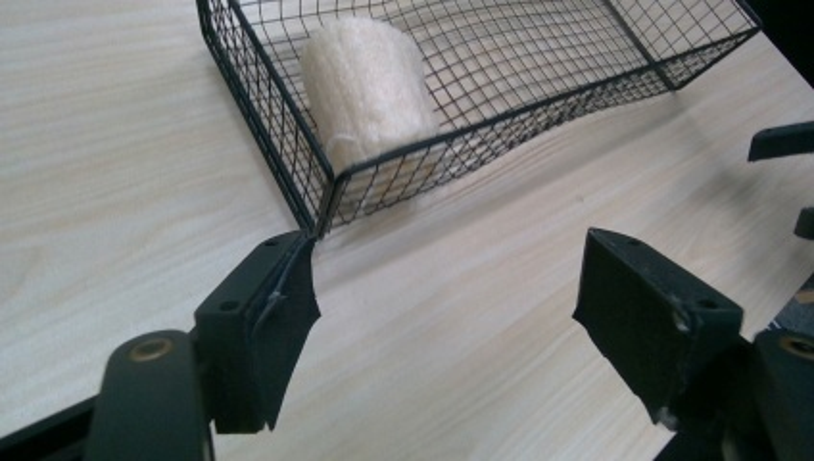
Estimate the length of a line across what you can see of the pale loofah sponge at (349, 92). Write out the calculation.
Actual span ≈ 6.1 cm
Edge pixels: (309, 106), (422, 68)
Apparent span = sqrt((422 - 309)^2 + (106 - 68)^2) = 119 px
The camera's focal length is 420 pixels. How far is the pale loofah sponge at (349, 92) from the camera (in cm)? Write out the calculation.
Depth = focal length * actual span / apparent span = 420 * 6.1 / 119 = 21.5 cm
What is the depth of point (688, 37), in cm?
42.2
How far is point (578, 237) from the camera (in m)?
0.284
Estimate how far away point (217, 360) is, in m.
0.068
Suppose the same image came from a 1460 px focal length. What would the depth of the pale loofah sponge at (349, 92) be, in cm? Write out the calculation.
Depth = focal length * actual span / apparent span = 1460 * 6.1 / 119 = 74.8 cm
